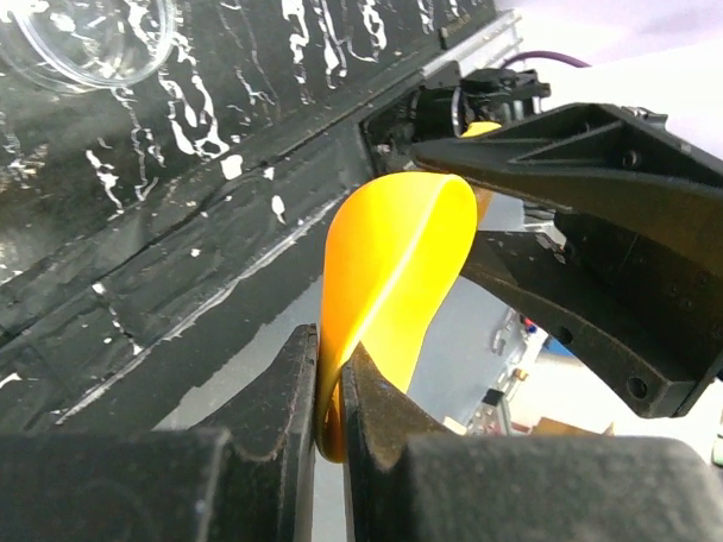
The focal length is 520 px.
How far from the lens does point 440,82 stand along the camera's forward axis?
611 millimetres

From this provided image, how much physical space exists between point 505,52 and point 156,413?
2.172 feet

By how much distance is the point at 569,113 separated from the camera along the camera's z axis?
218 mm

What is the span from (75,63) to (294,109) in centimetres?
18.6

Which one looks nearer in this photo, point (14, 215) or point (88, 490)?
point (88, 490)

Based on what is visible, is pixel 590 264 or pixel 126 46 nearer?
pixel 590 264

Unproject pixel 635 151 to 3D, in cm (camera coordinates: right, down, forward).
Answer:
(10.0, -4.4, 19.2)

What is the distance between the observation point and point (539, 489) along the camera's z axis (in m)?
0.032

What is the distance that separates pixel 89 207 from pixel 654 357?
0.320 metres

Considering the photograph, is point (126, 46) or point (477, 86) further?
point (477, 86)

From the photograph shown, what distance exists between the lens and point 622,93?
45.5 cm

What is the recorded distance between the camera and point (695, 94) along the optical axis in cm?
43.8

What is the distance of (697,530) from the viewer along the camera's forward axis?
3.1 centimetres

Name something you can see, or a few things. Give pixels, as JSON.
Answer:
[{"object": "clear round dish", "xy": [79, 26]}]

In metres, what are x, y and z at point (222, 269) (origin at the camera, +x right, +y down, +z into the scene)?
(-0.113, -0.001, 0.413)

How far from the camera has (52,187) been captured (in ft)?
1.000

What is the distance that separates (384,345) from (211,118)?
0.280 m

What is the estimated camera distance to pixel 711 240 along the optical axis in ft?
0.512
